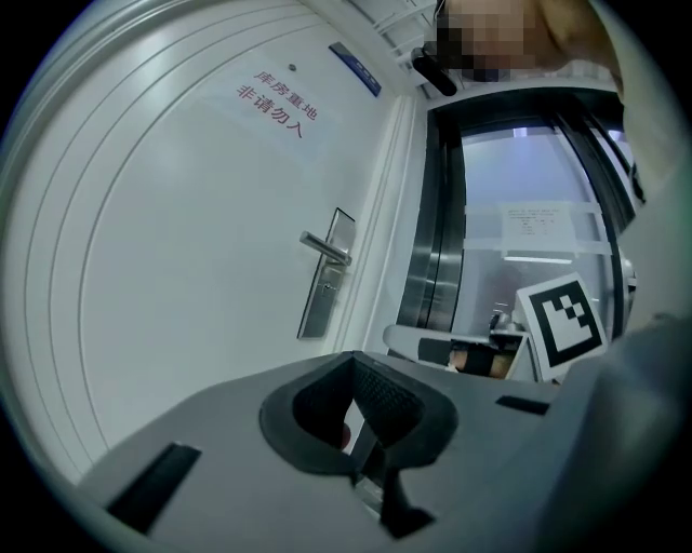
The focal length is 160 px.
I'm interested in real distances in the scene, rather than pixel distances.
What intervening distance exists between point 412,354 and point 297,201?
1.133 ft

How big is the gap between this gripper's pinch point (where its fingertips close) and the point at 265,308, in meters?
0.26

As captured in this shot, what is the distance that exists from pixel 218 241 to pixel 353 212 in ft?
1.10

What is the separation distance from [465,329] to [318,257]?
1.947ft

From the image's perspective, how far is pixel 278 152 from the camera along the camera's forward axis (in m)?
0.28

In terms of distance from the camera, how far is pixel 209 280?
0.23 metres

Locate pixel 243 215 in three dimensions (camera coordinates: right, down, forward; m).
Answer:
(-0.189, -0.108, 0.257)

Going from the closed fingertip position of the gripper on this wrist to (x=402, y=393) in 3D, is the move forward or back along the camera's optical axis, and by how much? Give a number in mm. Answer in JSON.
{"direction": "back", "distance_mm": 45}

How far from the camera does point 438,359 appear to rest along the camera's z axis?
0.374 feet

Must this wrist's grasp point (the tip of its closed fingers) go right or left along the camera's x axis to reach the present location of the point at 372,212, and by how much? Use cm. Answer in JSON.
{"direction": "right", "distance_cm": 6.2}

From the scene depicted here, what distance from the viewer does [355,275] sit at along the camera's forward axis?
425mm

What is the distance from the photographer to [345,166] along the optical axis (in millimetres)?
407

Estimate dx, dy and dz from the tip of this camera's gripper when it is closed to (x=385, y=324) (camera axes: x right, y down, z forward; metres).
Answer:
(0.119, 0.118, 0.427)

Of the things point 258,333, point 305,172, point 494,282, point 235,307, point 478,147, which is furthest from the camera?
point 478,147

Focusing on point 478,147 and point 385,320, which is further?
point 478,147

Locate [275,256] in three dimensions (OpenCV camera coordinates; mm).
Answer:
(-145, -36, 306)

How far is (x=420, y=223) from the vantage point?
0.67 meters

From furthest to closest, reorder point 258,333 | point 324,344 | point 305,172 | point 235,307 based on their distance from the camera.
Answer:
point 324,344 > point 305,172 > point 258,333 > point 235,307

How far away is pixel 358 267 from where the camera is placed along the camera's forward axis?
0.43 metres

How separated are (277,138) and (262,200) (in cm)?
14.9

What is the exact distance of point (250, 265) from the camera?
0.900 ft

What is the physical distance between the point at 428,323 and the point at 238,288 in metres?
0.66

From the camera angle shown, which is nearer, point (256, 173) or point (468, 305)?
point (256, 173)

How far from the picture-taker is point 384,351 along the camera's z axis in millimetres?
545

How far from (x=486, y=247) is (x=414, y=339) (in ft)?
2.27

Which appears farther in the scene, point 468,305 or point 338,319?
point 468,305

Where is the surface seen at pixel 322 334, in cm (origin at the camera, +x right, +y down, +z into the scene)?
(-6.4, 15.0, 39.1)
